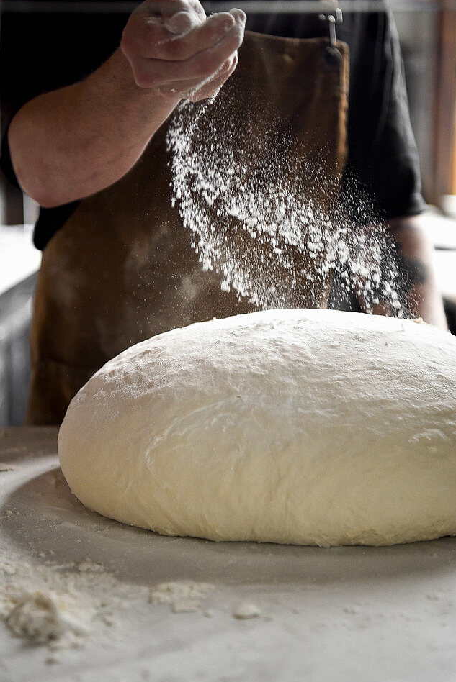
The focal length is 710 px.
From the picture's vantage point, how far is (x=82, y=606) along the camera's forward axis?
0.62 m

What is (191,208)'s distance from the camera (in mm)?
998

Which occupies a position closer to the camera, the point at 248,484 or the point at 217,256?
the point at 248,484

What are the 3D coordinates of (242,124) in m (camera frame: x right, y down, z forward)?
(0.02, -0.30, 0.97)

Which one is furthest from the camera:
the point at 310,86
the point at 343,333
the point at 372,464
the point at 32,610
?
the point at 310,86

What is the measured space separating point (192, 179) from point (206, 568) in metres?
0.54

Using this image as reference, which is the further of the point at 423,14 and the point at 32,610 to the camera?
the point at 423,14

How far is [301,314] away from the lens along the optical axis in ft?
3.02

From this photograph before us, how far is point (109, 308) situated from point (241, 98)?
37 centimetres

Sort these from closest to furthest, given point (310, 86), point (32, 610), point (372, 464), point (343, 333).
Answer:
point (32, 610), point (372, 464), point (343, 333), point (310, 86)

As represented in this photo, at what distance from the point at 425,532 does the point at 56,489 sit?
1.49ft

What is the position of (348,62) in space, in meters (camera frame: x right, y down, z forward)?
(0.18, -0.41, 1.04)

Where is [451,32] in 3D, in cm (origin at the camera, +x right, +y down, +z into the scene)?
(34, -47, 109)

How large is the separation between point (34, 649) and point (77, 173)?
26.5 inches

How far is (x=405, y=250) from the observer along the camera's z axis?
3.42 ft

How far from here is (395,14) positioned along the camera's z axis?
1041mm

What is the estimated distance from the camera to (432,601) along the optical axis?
62cm

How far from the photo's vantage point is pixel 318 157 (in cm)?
100

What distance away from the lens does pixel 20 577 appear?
68 centimetres

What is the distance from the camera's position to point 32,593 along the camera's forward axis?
62 centimetres

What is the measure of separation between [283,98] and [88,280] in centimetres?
40

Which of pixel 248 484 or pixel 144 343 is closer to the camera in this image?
pixel 248 484

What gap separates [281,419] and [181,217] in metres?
0.39
